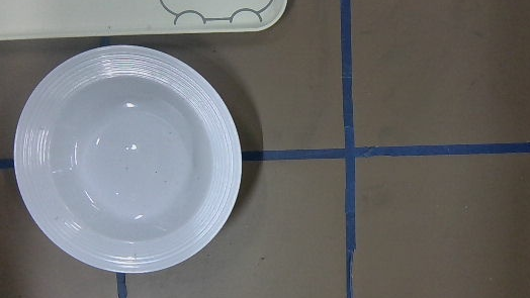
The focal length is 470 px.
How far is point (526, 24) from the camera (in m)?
0.460
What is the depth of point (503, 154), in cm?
47.5
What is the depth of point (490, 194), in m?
0.479
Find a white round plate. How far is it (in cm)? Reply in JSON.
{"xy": [128, 159], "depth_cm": 48.0}
